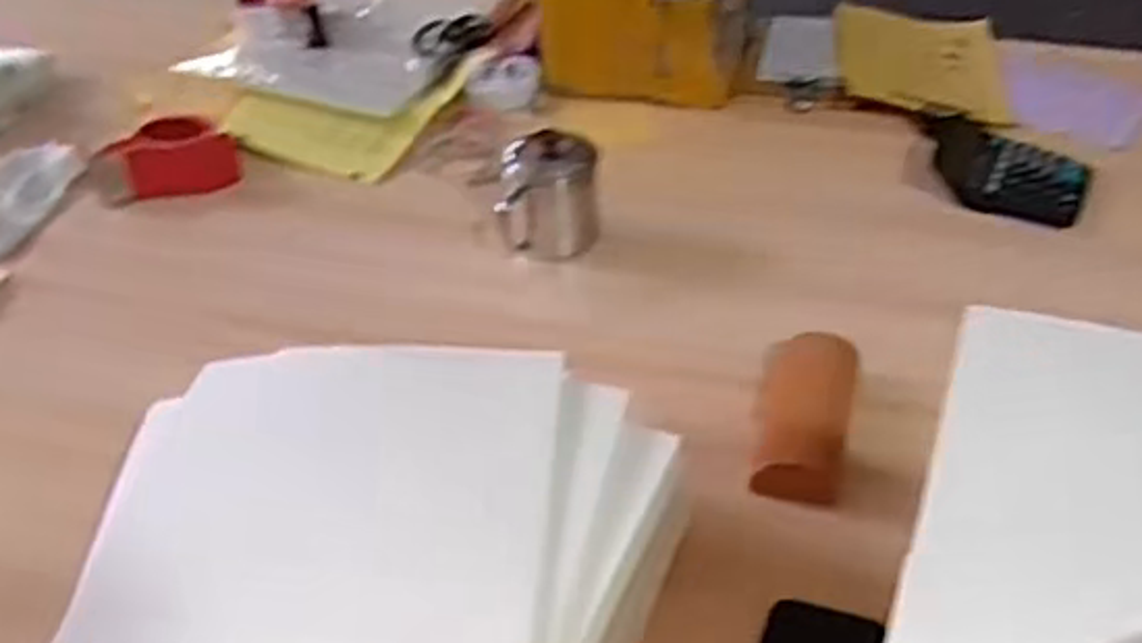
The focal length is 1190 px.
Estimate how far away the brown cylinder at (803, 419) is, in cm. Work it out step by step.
Opposite edges: (817, 331), (789, 501)
Actual size ≈ 13.4 cm
Apparent size = √((817 − 789)² + (501 − 331)²) = 172 px
Depth = focal length × actual size ÷ apparent size = 1190 × 13.4 ÷ 172 = 92.7 cm
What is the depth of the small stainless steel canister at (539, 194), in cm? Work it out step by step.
Opposite edges: (545, 128), (545, 260)
Actual size ≈ 12.6 cm
Apparent size = 260 − 128 = 132 px
Depth = focal length × actual size ÷ apparent size = 1190 × 12.6 ÷ 132 = 113.6 cm
